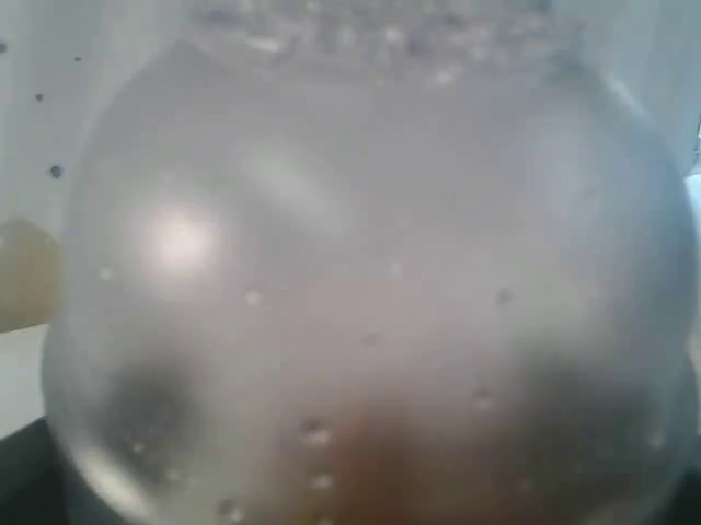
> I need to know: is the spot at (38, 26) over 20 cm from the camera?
Yes
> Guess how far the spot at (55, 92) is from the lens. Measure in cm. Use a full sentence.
The depth of the spot at (55, 92) is 45.8 cm.
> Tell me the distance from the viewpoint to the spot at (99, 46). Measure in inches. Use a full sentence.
The distance from the camera to the spot at (99, 46) is 18.0 in.
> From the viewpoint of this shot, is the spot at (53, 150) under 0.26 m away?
No
